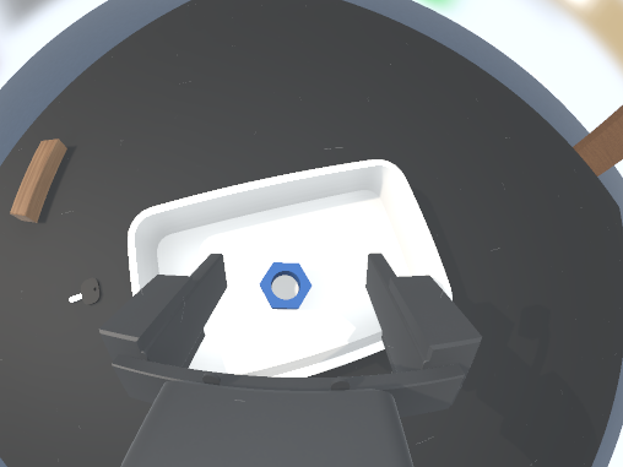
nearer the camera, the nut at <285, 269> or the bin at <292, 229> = nut
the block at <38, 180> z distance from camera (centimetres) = 21.3
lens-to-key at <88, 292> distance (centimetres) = 20.7
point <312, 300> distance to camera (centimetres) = 23.8
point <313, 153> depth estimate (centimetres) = 29.7
